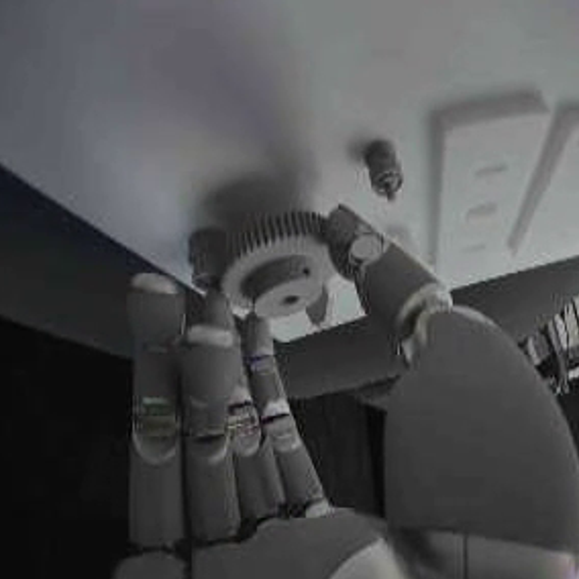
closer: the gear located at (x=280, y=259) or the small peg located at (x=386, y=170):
small peg
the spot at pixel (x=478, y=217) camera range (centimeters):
13.5
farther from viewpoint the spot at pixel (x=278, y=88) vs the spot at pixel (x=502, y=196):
spot at pixel (x=502, y=196)
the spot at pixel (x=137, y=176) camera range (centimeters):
10.9
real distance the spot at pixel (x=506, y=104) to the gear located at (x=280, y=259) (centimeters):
11.3
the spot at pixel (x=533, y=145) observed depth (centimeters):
9.0
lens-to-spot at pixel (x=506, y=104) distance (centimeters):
8.2
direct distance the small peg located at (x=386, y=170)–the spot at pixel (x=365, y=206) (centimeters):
3.8
